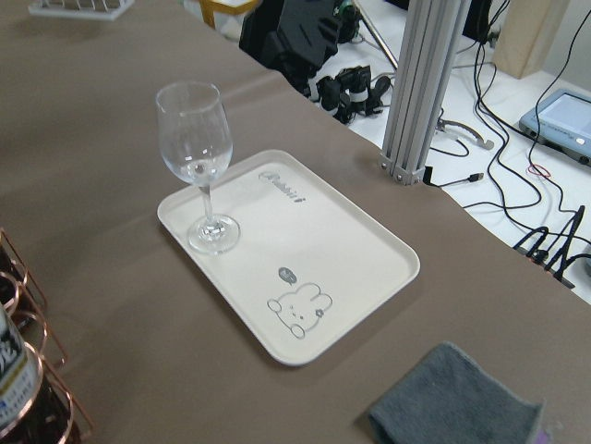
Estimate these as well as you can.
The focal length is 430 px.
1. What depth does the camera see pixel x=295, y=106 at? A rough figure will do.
31 inches
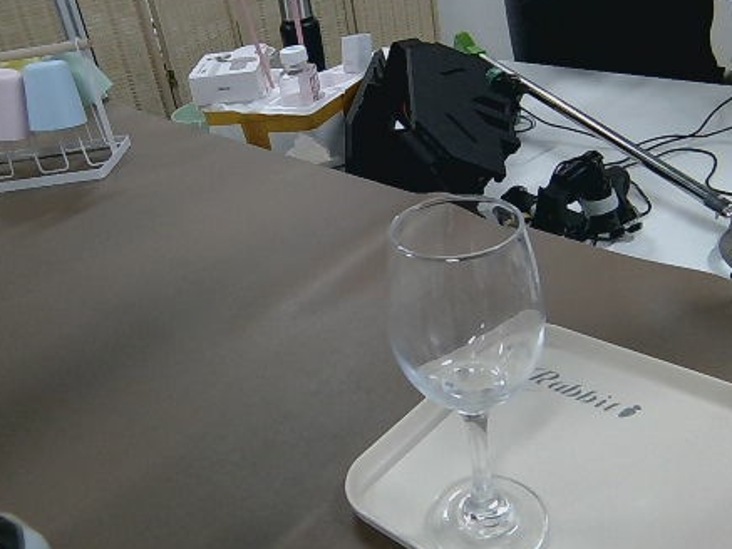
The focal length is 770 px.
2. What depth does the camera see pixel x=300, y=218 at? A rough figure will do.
33 inches
